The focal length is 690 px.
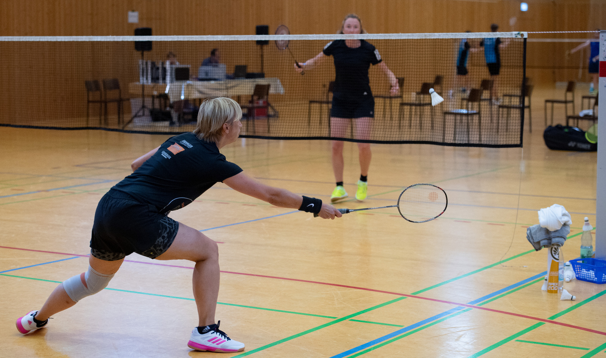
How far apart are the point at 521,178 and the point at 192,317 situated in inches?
224

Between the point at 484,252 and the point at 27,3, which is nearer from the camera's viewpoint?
the point at 484,252

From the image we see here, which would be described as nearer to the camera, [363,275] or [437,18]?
[363,275]

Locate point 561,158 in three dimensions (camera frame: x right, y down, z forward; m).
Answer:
(3.80, -0.31, 10.21)

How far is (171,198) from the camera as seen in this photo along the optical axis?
3.22m

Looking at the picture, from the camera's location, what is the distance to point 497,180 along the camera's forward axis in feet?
27.4

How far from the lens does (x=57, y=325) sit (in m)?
3.71

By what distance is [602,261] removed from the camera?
4.51 meters

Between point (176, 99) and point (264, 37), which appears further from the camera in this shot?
point (176, 99)

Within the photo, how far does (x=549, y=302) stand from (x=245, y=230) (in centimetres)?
267

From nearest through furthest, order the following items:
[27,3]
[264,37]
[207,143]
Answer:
[207,143] → [264,37] → [27,3]

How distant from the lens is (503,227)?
5953 mm

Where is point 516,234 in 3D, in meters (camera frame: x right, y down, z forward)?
(1.76, 0.46, 5.72)

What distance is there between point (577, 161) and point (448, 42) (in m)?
10.2

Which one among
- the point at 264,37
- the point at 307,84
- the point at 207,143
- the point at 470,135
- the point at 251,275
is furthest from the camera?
the point at 307,84

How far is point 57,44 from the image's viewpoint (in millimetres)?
15734

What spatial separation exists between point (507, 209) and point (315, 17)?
13.4 m

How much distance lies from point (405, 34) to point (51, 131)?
10.1 meters

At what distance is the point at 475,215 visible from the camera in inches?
253

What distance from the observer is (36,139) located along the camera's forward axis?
1266cm

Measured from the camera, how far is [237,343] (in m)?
3.37

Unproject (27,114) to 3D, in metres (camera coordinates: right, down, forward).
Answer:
(-5.87, -1.37, 14.77)

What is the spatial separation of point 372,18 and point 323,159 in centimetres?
1067
